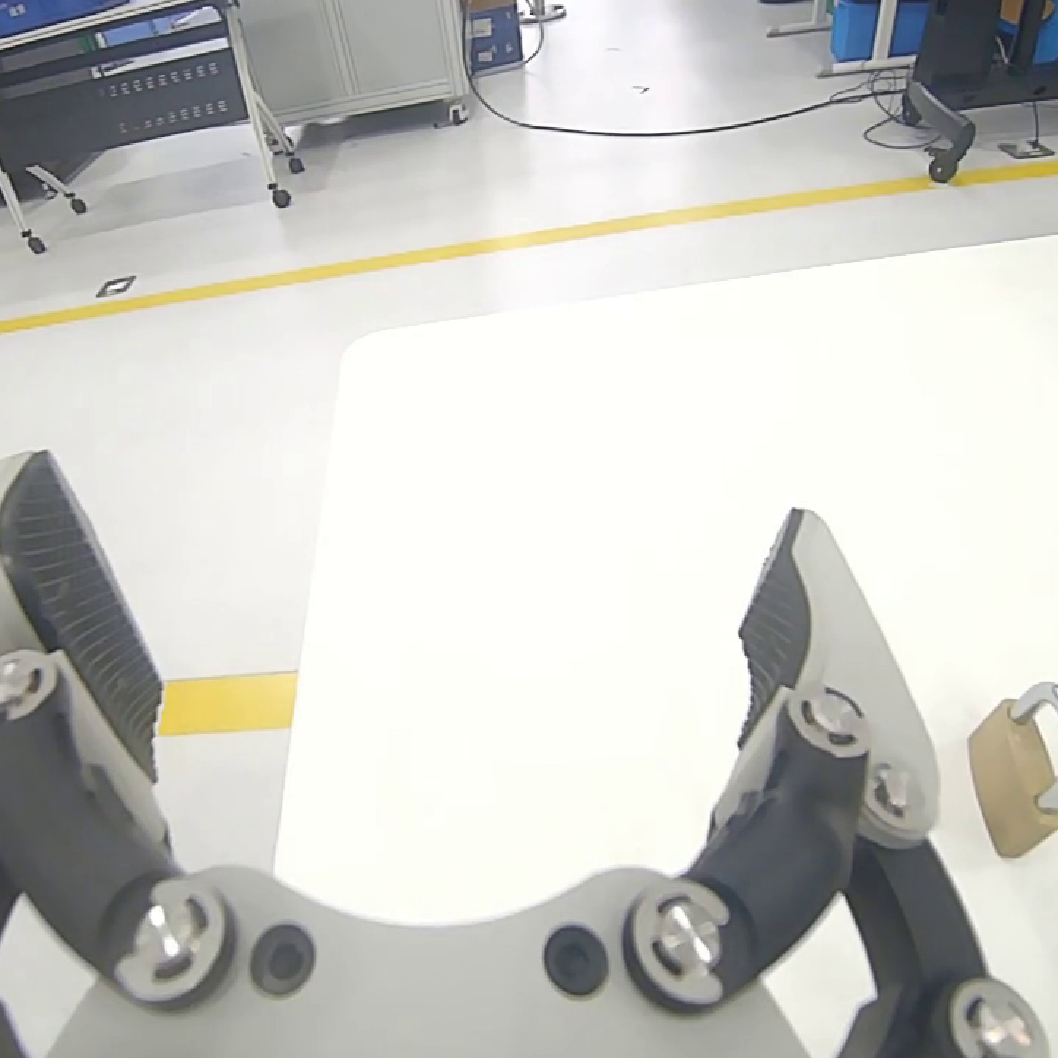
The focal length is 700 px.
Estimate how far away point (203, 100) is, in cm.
263.9
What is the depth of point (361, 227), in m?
2.388
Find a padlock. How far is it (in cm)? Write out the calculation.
Location: (1029, 775)
Edge pixels: (1012, 698), (1056, 830)
Size in pixels = √((1056 − 1012)² + (830 − 698)²) = 139 px
Real size ≈ 4.5 cm
Depth = focal length × real size / size in pixels = 700 × 4.5 / 139 = 22.7 cm
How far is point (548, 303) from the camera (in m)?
1.851
